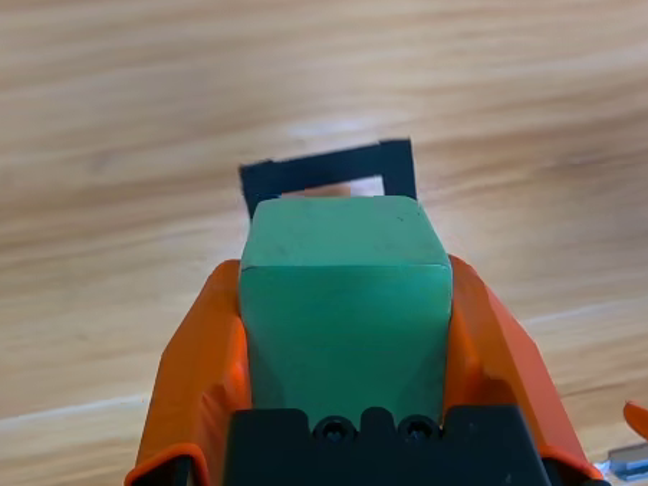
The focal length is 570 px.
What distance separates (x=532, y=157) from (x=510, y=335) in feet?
0.883

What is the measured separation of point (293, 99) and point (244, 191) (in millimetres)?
60

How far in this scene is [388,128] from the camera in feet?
1.105

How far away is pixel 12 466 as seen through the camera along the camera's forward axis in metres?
0.355

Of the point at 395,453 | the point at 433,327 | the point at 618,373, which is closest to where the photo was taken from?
the point at 395,453

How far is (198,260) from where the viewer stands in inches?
13.40

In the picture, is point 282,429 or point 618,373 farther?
point 618,373

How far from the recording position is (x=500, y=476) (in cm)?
7.2

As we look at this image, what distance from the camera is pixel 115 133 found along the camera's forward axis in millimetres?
317

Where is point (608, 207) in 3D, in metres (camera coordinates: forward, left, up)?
(0.367, -0.182, 0.023)

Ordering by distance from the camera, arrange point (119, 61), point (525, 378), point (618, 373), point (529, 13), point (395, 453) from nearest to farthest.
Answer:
point (395, 453), point (525, 378), point (119, 61), point (529, 13), point (618, 373)

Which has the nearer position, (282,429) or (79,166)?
(282,429)

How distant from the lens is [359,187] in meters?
0.343

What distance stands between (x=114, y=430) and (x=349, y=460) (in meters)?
0.330

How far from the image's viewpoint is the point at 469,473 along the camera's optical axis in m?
0.072

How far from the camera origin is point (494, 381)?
0.328 ft

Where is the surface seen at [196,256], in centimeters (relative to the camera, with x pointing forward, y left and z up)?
(33.9, 7.7, -0.8)

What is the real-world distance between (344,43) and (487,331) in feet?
0.818

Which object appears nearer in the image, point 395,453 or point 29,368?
point 395,453

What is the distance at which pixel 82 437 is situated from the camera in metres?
0.357

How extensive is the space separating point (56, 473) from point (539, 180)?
1.190 feet

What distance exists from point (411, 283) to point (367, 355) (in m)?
0.019

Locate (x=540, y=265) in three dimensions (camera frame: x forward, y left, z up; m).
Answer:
(0.371, -0.140, -0.014)
